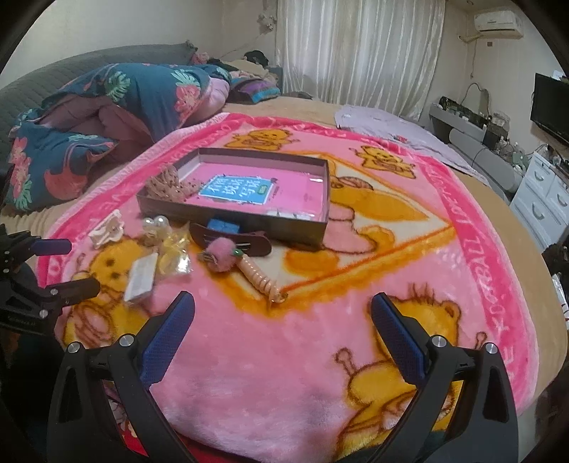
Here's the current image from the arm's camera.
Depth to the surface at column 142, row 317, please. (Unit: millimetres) approximately 184 millimetres
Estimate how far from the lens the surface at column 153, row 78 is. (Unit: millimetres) approximately 438 millimetres
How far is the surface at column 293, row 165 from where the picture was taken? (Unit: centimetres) approximately 45.3 centimetres
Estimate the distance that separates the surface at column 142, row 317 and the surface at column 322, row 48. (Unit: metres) approximately 2.961 metres
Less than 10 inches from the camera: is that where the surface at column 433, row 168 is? nope
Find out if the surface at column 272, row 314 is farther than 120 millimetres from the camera yep
